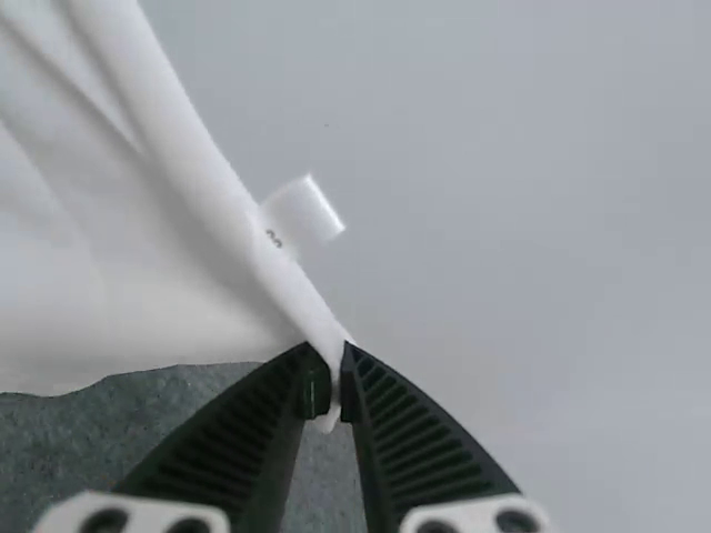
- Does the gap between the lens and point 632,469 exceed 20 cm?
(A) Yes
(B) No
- A
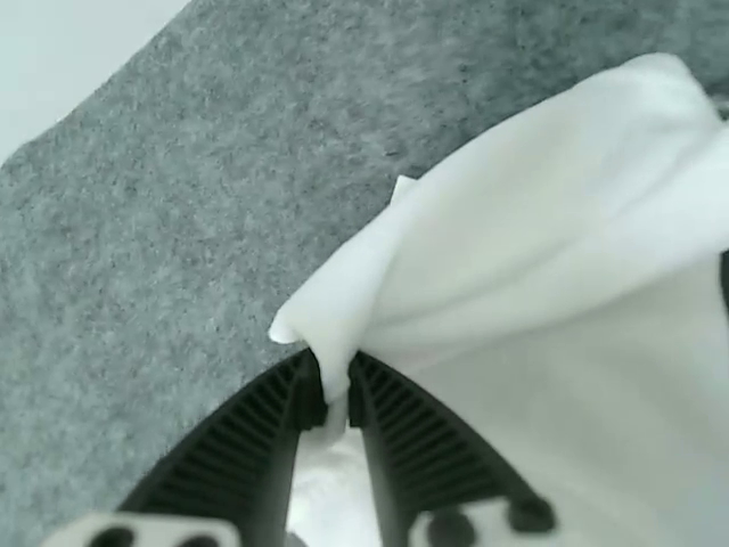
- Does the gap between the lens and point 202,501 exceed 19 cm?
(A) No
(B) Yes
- A
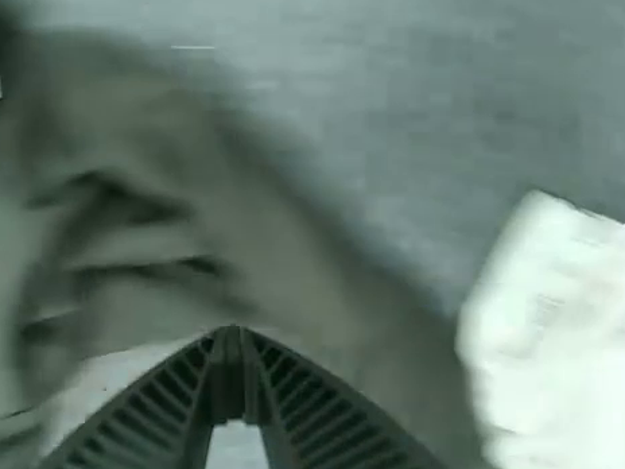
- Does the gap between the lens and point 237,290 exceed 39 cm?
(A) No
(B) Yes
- A
